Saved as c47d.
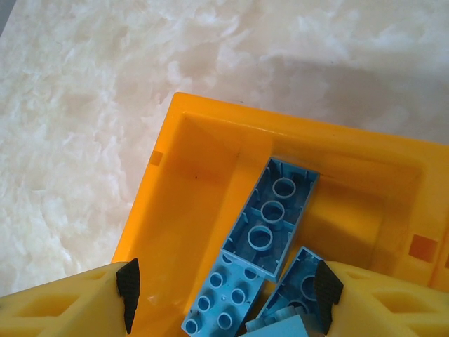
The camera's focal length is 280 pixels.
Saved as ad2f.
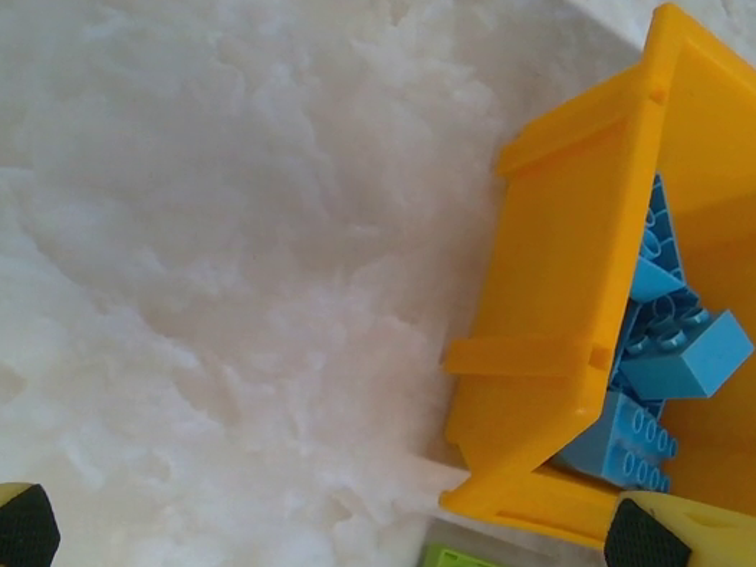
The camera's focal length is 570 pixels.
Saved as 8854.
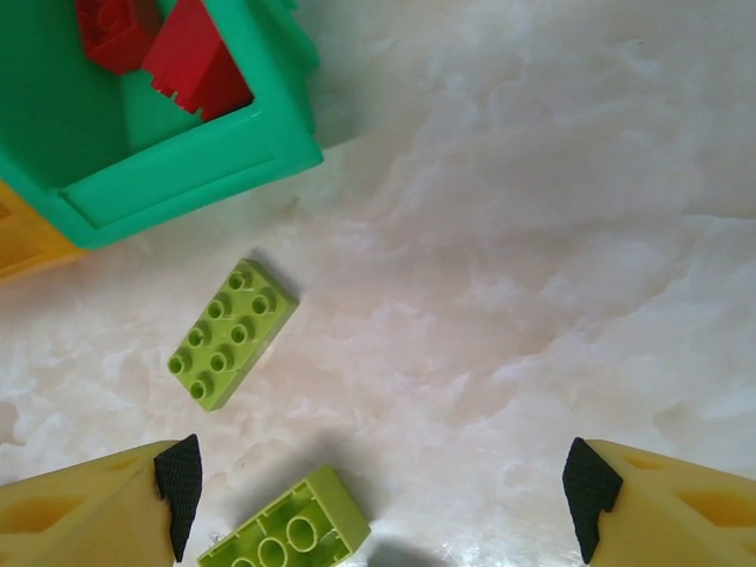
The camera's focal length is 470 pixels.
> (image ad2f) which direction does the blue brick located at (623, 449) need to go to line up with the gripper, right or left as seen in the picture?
left
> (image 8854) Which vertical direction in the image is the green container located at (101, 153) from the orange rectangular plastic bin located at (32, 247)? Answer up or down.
up
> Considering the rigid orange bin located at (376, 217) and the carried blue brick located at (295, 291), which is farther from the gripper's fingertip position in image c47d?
rigid orange bin
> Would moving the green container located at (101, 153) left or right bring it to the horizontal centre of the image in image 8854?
right
